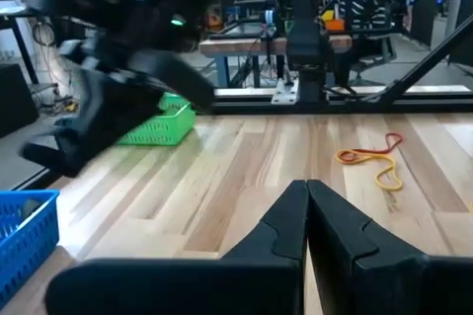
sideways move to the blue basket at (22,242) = 23.9 cm left
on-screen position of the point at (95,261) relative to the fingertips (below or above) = below
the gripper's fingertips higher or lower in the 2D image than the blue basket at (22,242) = higher
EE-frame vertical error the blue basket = 12.6 cm down
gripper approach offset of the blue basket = 13.5 cm
